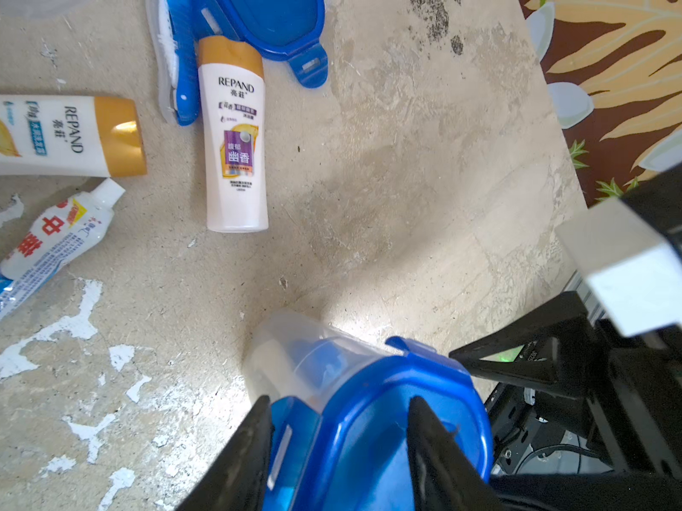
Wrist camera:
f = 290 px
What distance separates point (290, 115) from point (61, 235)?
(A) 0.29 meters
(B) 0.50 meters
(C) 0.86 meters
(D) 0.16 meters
(D) 0.16 meters
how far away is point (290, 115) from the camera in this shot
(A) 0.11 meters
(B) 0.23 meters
(B) 0.23 meters
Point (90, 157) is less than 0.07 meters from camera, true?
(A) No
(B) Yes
(A) No
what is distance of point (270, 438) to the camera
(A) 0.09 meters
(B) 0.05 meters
(A) 0.09 meters
